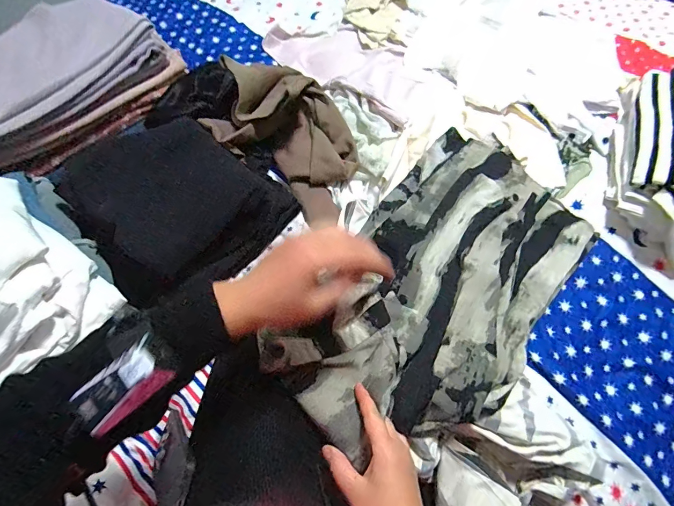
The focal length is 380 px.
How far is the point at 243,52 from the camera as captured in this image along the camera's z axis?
2.959ft

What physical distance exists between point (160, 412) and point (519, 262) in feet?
1.656

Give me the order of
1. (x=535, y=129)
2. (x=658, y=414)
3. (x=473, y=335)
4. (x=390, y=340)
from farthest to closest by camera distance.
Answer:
1. (x=535, y=129)
2. (x=658, y=414)
3. (x=473, y=335)
4. (x=390, y=340)

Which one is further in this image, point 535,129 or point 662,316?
point 535,129

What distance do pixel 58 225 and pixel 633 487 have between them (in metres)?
0.876

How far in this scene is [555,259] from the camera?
573 millimetres

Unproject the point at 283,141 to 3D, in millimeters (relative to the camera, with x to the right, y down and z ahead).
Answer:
(-98, -206, 700)

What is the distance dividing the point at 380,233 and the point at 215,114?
17.37 inches

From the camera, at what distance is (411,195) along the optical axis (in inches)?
22.99

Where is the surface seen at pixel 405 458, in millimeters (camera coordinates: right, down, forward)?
(65, 195, 360)

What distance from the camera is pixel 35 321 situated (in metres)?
0.404

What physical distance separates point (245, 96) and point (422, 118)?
0.312 metres

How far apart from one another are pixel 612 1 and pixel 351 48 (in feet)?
2.101

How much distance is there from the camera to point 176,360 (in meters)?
0.314

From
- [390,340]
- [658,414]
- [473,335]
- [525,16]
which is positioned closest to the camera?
[390,340]

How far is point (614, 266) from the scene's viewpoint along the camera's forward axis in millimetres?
586

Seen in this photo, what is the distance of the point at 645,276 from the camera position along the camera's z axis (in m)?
0.588

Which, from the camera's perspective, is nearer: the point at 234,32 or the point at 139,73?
the point at 139,73

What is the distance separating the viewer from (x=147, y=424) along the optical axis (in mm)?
329

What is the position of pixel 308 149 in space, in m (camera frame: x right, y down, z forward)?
(-0.050, -0.181, 0.667)

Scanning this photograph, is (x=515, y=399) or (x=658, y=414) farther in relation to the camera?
(x=658, y=414)

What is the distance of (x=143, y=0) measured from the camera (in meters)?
1.017

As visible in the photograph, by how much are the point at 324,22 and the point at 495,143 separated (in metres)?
0.574
